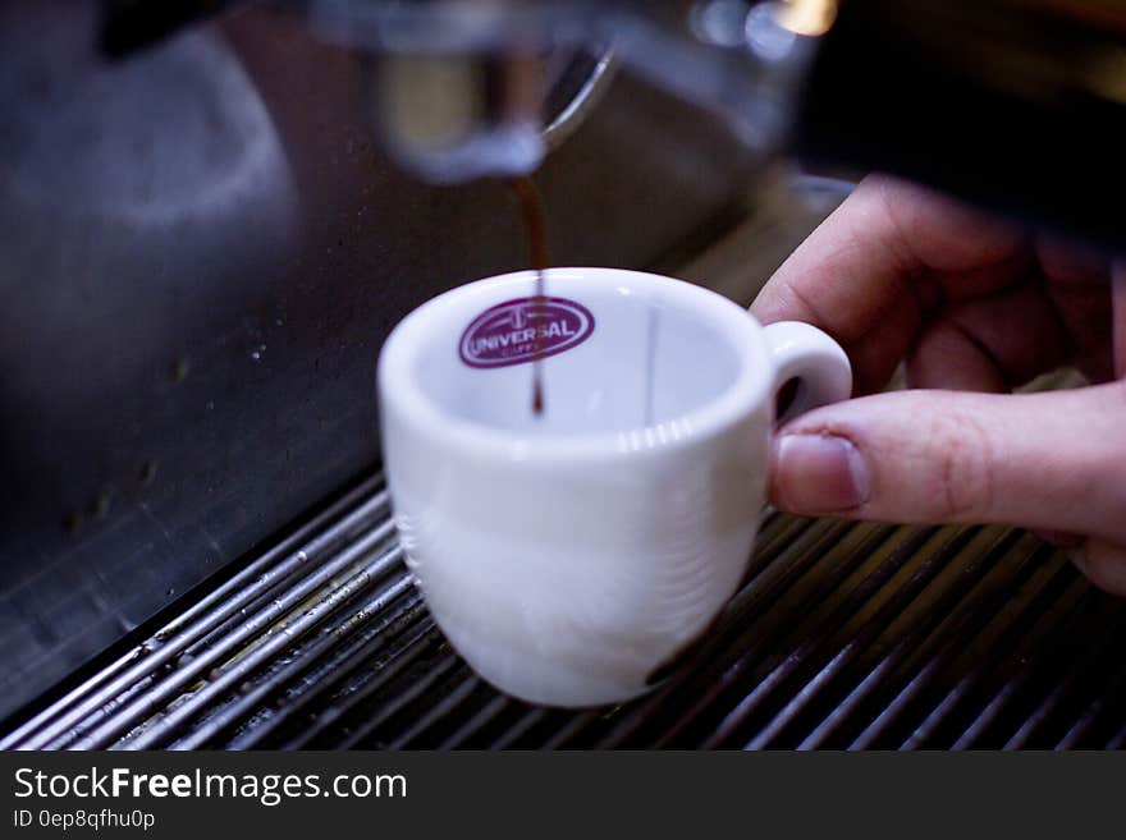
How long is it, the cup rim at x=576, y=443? Approx. 2.5 in.
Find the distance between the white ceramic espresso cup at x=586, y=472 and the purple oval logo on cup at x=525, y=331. Approx. 2.2 in.
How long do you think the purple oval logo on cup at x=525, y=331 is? Approx. 1.0 in.
